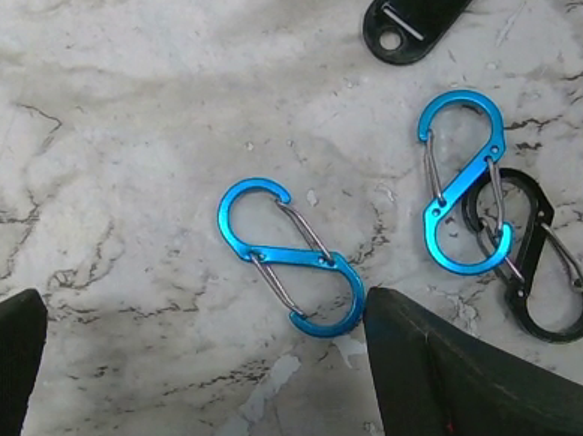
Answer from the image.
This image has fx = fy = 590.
Prompt: The black S-clip @ (540,255), left of the hand or right of it?
Response: Right

Prompt: Report the depth value at the black S-clip @ (540,255). A rough figure will do.
Response: 159 mm

